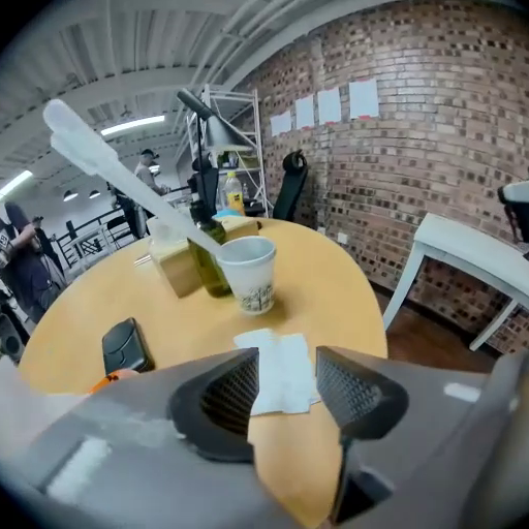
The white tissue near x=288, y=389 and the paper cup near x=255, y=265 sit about 140 millimeters from each other.
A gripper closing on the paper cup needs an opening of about 58 millimeters.
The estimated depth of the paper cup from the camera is 177 millimeters.
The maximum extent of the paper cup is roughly 114 millimeters.
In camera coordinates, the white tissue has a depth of 140 millimeters.
